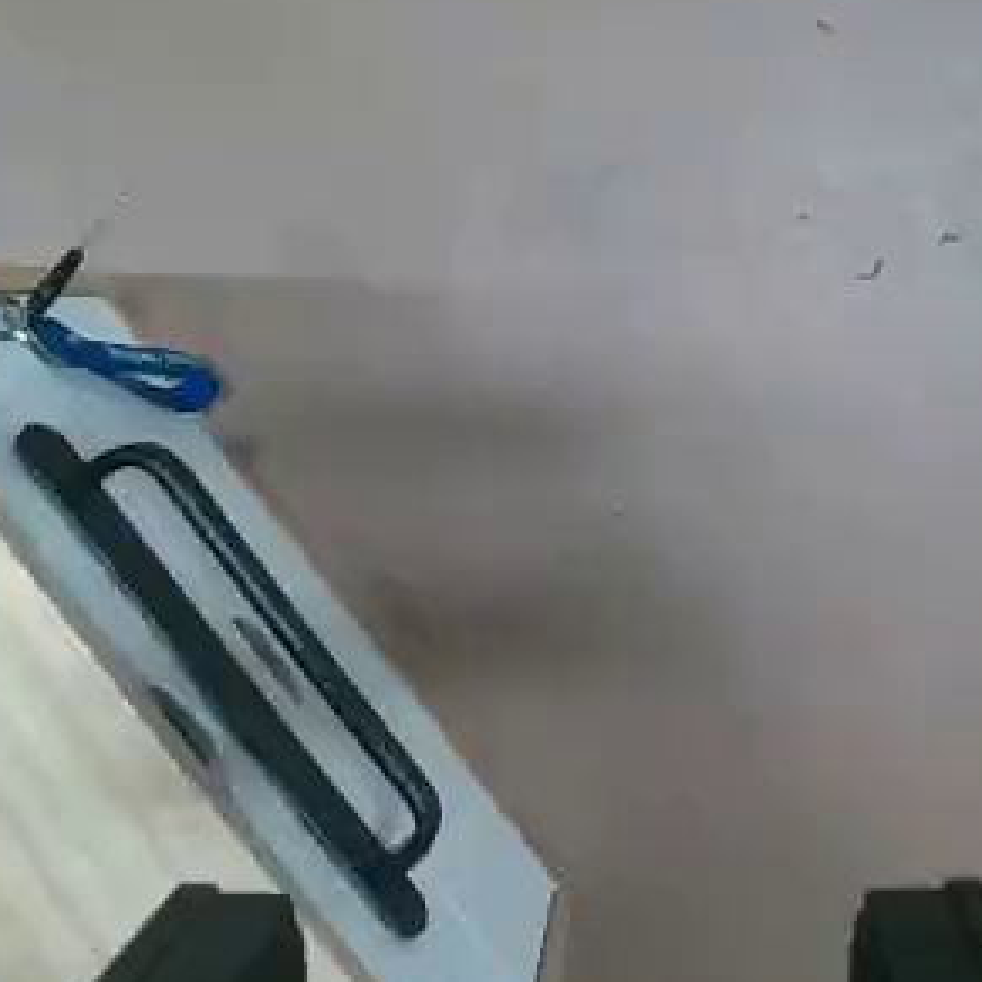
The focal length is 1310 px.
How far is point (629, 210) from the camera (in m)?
0.553
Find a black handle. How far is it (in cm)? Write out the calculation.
Location: (379, 862)
Edges: (204, 693), (301, 619)
Size in the image = sqrt((301 - 204)^2 + (693 - 619)^2) = 122 px
True size: about 3.9 cm
Depth = focal length * true size / size in the image = 1310 * 3.9 / 122 = 41.9 cm
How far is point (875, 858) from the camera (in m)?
0.598
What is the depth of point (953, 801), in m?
0.594
